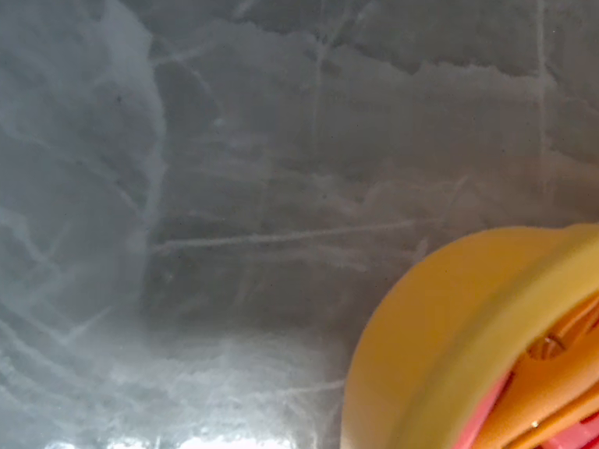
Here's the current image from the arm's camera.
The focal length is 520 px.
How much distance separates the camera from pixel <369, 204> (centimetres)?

13.2 centimetres

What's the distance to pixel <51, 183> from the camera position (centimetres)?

12.8 centimetres

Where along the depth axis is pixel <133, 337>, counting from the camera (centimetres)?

13.4 centimetres

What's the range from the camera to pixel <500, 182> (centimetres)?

13.3 centimetres

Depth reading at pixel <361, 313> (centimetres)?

13.6 centimetres

